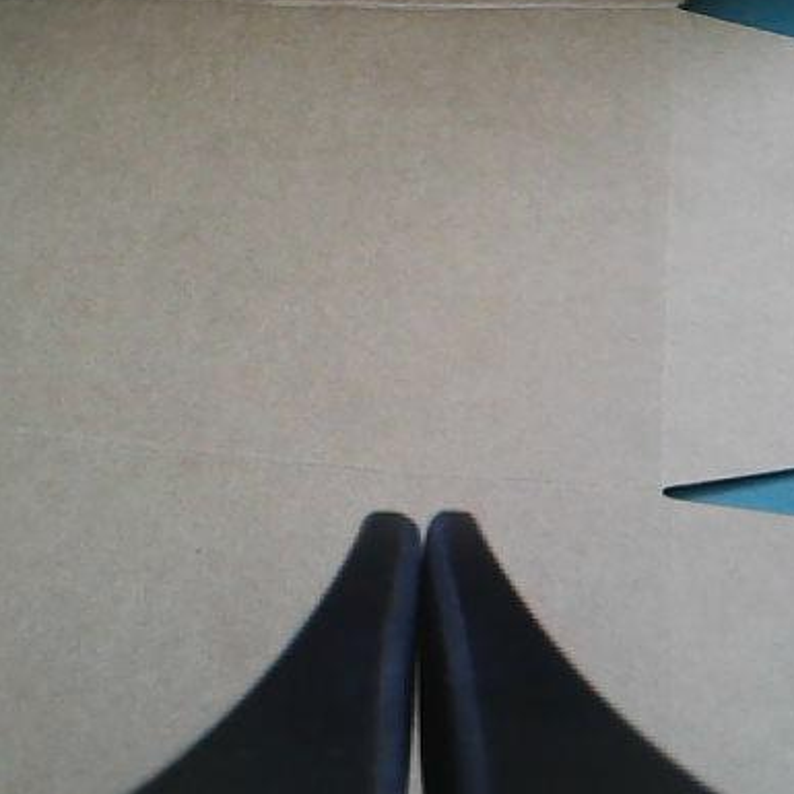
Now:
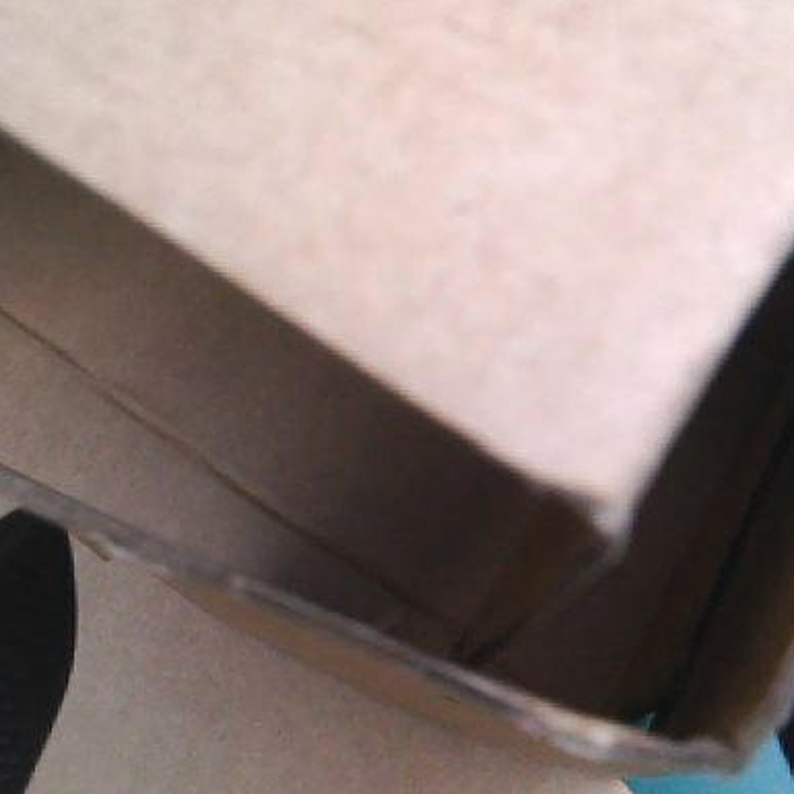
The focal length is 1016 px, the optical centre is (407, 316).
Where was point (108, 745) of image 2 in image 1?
[251, 184]
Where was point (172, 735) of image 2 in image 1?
[298, 172]
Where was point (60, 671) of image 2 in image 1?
on the gripper
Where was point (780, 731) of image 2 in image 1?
on the gripper
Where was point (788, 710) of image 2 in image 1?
on the gripper
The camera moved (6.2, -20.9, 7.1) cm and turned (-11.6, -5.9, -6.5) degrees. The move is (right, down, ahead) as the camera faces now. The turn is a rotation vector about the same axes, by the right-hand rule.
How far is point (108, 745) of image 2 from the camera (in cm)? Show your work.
Match in image 1: (251, 184)
Lens distortion: small
Corrected for the turn = (251, 184) rotated by (11.6, 5.9, 6.5) degrees = (380, -43)
Parallax in y = -43 - 745 = -788 px
Pixels from centre = -43 - 316 = -359 px
Depth = (focal length × move down - pixels from centre × move ahead) / parallax = (1016 × (-20.9) - (-359) × 7.1) / (-788) = (-21234.4 - (-2548.9)) / (-788) = -18685.5 / (-788) = 23.7 cm
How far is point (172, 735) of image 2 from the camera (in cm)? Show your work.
Match in image 1: (298, 172)
Lens distortion: small
Corrected for the turn = (298, 172) rotated by (11.6, 5.9, 6.5) degrees = (430, -52)
Parallax in y = -52 - 735 = -787 px
Pixels from centre = -52 - 316 = -368 px
Depth = (focal length × move down - pixels from centre × move ahead) / parallax = (1016 × (-20.9) - (-368) × 7.1) / (-787) = (-21234.4 - (-2612.8)) / (-787) = -18621.6 / (-787) = 23.7 cm
